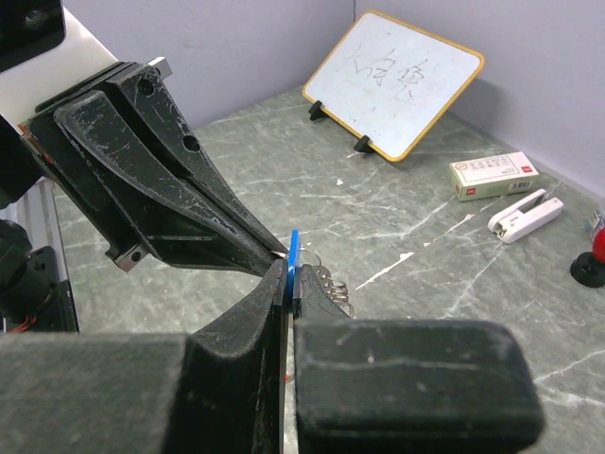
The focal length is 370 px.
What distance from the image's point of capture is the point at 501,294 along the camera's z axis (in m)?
0.455

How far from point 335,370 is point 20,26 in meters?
0.186

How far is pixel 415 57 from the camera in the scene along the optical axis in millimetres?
636

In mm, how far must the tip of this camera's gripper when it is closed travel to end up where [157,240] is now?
98

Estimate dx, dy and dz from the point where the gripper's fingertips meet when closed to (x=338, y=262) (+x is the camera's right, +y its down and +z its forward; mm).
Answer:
(44, 36, 365)

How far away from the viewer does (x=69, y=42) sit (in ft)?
0.563

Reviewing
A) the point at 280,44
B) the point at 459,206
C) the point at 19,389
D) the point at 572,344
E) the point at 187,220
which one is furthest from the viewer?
the point at 280,44

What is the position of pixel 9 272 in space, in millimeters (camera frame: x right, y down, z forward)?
(-356, 58, 437)

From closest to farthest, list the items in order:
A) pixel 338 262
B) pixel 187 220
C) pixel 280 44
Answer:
pixel 187 220, pixel 338 262, pixel 280 44

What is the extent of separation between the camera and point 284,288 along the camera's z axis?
0.366ft

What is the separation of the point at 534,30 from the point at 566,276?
354 mm

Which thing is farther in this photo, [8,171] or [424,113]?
[424,113]

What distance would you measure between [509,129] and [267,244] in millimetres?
615

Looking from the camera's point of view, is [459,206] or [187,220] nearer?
[187,220]

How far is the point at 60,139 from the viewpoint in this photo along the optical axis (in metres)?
0.164

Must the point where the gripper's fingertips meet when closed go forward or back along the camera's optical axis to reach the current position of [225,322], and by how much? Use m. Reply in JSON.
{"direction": "back", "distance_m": 0.065}

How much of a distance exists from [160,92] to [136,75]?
0.041 ft

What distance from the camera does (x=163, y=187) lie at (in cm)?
17.5

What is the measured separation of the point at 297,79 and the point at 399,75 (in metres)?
0.300

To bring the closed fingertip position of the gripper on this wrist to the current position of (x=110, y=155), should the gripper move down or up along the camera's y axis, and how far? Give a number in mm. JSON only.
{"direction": "up", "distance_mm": 48}

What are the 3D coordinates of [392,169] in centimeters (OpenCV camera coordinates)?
(14.0, -9.2, 62.6)

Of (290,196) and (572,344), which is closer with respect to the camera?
(572,344)

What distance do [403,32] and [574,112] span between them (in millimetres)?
312

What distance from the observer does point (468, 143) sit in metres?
0.651

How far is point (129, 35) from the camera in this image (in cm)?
63.1

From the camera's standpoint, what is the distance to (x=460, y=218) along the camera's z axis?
1.773 ft

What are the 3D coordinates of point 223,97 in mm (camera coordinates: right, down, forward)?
(-184, -271, 794)
